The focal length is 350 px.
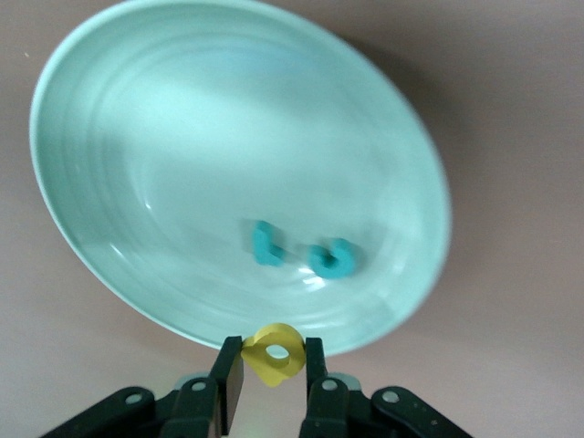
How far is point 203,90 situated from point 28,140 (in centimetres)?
11.5

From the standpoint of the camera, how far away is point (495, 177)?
158 millimetres

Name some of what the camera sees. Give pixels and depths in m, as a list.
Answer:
- green plate [109, 274]: 0.214 m

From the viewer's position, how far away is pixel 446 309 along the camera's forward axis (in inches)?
8.28

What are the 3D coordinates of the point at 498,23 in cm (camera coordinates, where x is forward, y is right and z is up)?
(12.5, 7.3, 7.1)

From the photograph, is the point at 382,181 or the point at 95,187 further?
the point at 95,187

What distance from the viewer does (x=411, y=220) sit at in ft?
0.53

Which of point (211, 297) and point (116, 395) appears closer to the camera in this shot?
point (116, 395)

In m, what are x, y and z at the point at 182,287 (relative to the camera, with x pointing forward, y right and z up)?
(0.227, -0.073, -0.042)

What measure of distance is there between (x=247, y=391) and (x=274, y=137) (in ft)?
0.79

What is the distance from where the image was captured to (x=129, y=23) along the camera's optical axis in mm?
127

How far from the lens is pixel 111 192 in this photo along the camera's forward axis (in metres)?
0.20

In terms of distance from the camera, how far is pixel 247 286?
0.725 feet

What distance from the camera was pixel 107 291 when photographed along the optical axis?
26.6cm

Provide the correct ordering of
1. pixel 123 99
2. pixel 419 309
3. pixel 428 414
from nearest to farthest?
pixel 428 414 → pixel 123 99 → pixel 419 309

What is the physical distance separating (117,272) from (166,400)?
0.398 ft

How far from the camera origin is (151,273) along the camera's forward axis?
222 mm

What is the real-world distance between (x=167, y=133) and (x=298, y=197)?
0.235 feet
